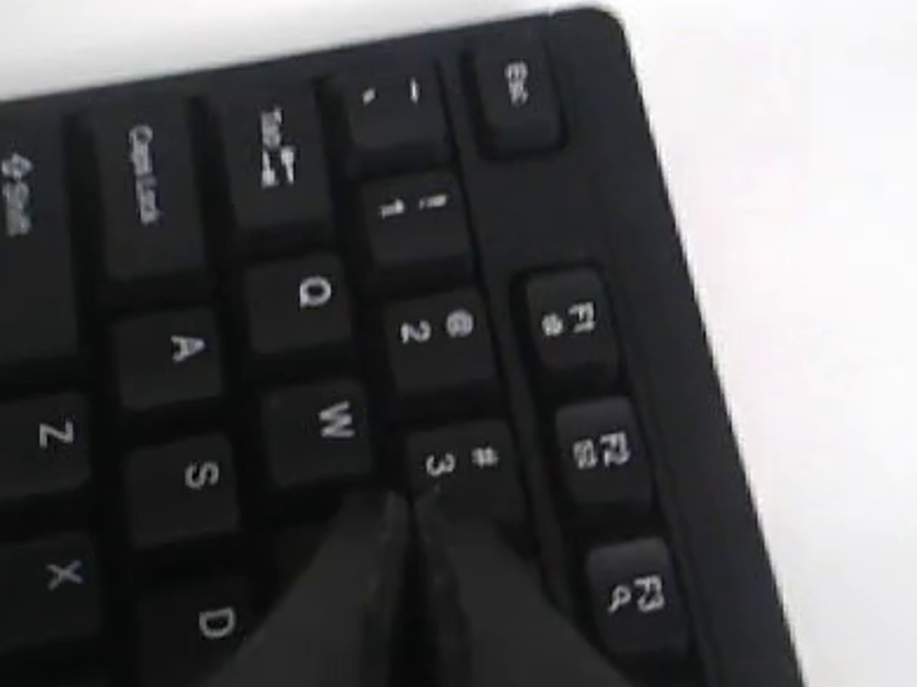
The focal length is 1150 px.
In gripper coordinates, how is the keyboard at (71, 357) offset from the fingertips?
1.8 inches left, then 0.4 inches up, then 2.0 inches forward
